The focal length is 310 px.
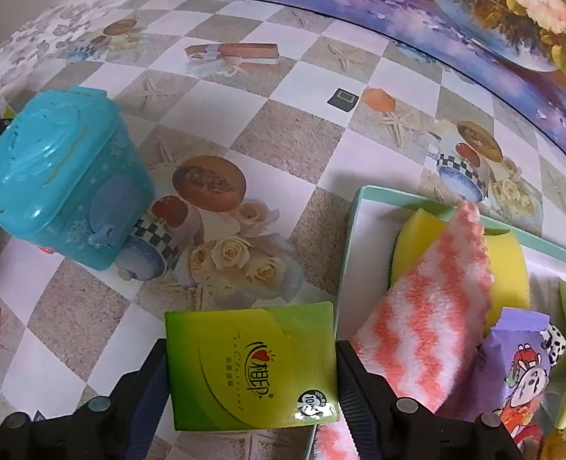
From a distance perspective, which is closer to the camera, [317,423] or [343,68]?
[317,423]

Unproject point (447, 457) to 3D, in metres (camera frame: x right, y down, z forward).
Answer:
(0.047, 0.058, 0.056)

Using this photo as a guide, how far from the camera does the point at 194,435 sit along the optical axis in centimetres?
13.6

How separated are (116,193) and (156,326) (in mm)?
79

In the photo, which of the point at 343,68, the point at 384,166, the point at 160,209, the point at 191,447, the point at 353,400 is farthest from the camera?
the point at 343,68

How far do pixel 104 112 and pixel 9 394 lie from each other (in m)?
0.204

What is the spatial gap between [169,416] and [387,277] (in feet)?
0.495

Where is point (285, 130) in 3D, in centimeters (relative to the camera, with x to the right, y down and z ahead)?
(0.3, -7.4, 21.8)

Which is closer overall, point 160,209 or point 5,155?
point 5,155

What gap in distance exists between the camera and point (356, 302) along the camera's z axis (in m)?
0.168

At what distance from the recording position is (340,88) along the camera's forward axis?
241mm

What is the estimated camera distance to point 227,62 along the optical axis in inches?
9.90

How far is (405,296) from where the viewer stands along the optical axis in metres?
0.125

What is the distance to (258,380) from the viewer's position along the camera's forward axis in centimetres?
9.5

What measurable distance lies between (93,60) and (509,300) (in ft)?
1.432

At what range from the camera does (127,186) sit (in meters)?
0.153

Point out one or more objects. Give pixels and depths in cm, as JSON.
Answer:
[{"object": "yellow sponge", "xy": [503, 262], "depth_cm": 15.2}, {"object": "lid", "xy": [65, 177], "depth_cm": 10.5}, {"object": "pink-and-white striped cloth", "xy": [428, 311], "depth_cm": 11.5}, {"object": "checkered tablecloth", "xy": [294, 62], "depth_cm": 25.3}, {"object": "teal-rimmed tray", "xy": [368, 253], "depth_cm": 17.9}, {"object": "green tissue pack", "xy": [249, 366], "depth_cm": 9.6}]

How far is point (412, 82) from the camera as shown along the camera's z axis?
0.836ft
